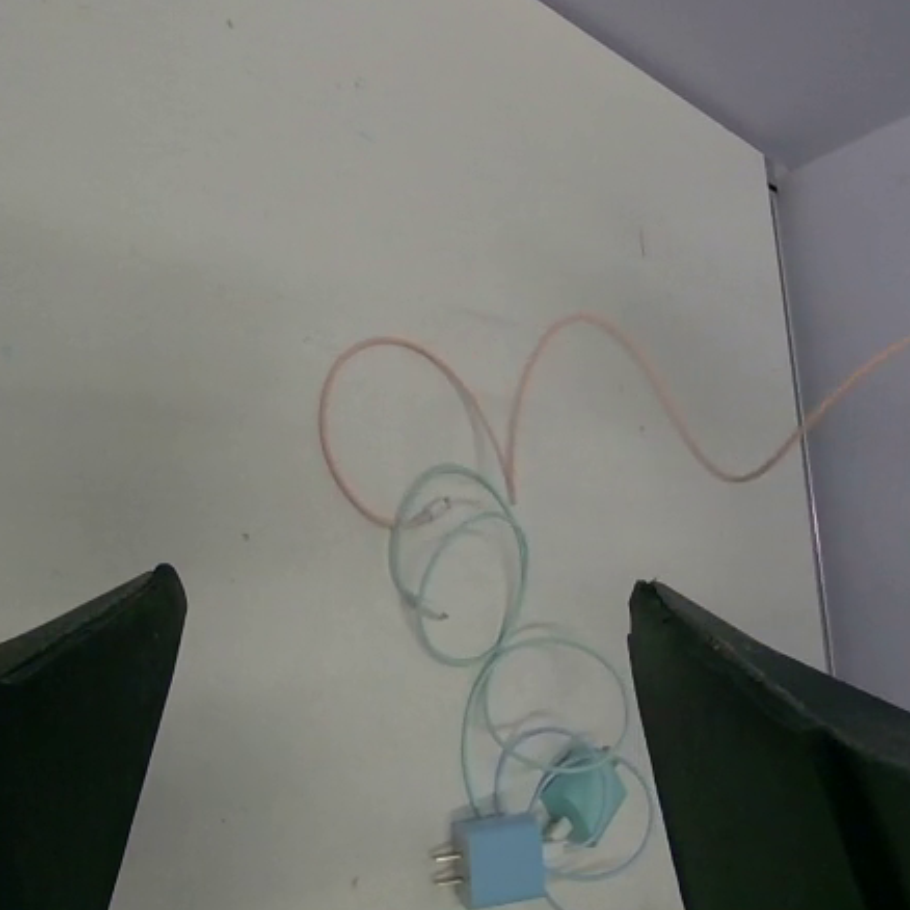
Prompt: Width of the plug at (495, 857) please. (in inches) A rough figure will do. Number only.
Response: 2

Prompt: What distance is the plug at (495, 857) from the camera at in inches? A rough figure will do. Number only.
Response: 17

